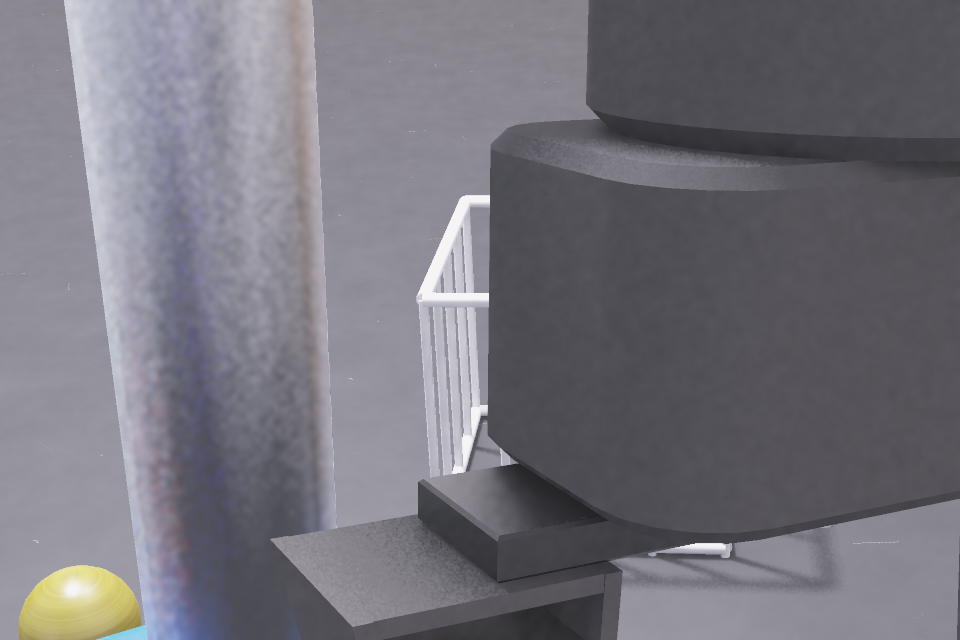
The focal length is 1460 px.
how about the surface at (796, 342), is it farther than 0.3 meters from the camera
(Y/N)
N.
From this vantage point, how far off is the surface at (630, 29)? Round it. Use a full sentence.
The surface at (630, 29) sits 0.17 meters from the camera.
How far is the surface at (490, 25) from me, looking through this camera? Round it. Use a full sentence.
The camera's distance to the surface at (490, 25) comes out to 2.53 meters.
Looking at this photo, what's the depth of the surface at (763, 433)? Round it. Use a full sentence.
Along the camera's viewing axis, the surface at (763, 433) is 0.16 meters out.
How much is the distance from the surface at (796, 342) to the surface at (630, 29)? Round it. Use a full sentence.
The surface at (796, 342) and the surface at (630, 29) sit about 0.04 meters from each other.
